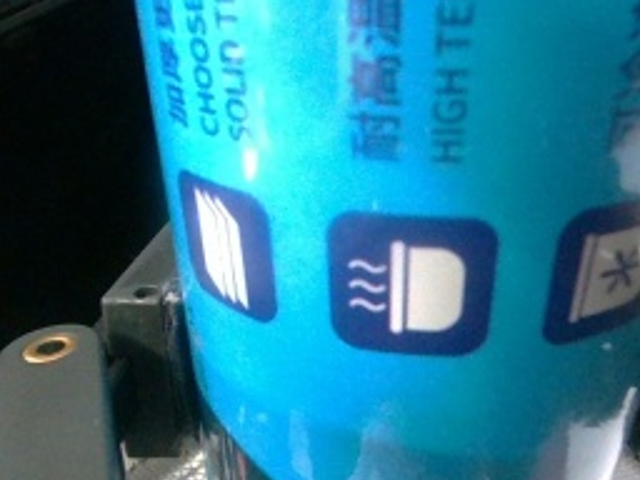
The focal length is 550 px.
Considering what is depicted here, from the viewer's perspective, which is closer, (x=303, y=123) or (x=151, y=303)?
(x=303, y=123)

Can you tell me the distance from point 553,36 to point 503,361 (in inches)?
1.22

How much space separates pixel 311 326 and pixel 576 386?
29 mm

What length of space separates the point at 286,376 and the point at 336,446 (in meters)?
0.01

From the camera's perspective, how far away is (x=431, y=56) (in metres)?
0.04

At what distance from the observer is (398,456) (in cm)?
6.0

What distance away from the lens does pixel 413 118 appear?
4.3cm

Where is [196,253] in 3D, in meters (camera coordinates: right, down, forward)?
(-0.013, 0.001, 0.060)

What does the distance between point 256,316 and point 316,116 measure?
2.3cm

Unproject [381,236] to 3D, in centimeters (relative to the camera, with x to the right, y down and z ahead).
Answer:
(0.6, 0.0, 4.9)

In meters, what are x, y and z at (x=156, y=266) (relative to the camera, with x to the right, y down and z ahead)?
(-0.024, 0.004, 0.080)

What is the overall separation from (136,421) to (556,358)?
56 mm

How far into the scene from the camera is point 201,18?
4.6 centimetres

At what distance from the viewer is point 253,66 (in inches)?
1.78

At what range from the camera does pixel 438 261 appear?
4.9cm

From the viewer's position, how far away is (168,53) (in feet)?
0.17

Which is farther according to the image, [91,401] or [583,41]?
[91,401]

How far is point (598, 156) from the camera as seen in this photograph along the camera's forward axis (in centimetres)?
4.5

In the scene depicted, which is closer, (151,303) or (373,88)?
(373,88)

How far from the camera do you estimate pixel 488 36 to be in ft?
0.13

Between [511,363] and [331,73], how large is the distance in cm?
3.3
